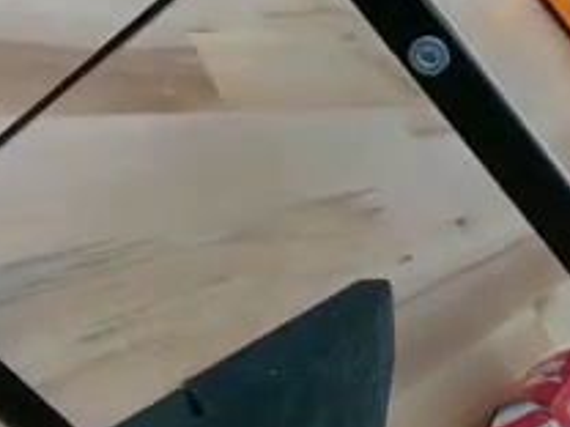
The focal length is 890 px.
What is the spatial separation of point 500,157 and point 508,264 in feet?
1.243

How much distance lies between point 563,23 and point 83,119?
0.164 metres

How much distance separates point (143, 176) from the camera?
32.0 cm

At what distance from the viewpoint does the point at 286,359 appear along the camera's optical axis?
3.33 inches

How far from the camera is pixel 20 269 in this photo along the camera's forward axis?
0.266 meters

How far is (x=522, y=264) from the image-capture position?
49.5 centimetres

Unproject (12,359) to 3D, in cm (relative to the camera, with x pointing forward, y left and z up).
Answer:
(25.1, 6.6, -3.7)

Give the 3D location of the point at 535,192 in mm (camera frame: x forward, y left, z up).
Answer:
(168, -49, 4)

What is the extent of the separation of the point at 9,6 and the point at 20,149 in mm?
58

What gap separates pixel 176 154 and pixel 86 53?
0.046m

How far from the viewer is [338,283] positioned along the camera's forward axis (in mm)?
383

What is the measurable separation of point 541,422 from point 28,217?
222 mm

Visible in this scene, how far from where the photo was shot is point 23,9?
31.9 centimetres

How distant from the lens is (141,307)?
0.953 ft

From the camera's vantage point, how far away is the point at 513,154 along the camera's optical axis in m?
0.165

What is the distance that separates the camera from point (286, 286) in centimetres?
35.2

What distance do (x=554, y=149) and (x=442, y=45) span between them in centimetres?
3.1

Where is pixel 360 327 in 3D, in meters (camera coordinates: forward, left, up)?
(0.095, -0.008, -0.012)
